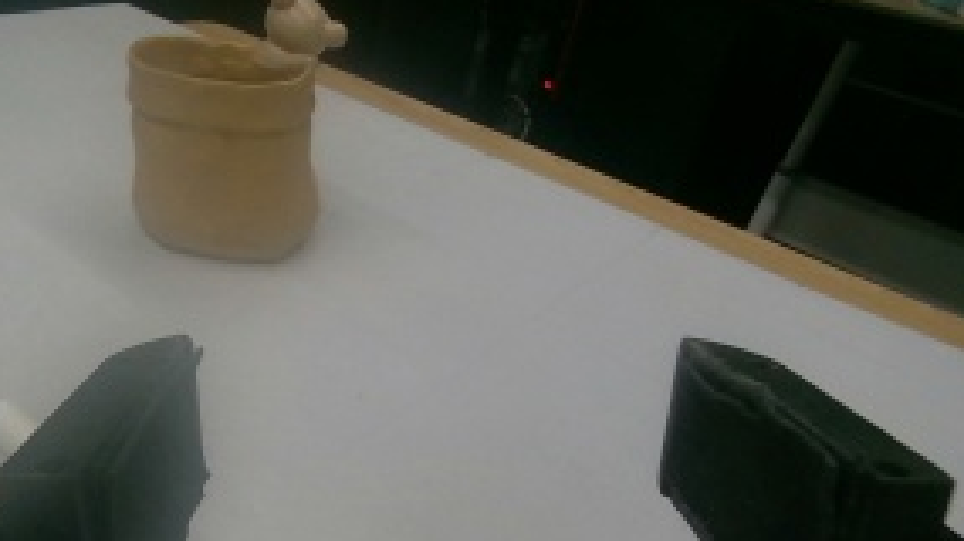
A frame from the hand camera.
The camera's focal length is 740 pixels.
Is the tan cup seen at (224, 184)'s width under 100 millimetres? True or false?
true
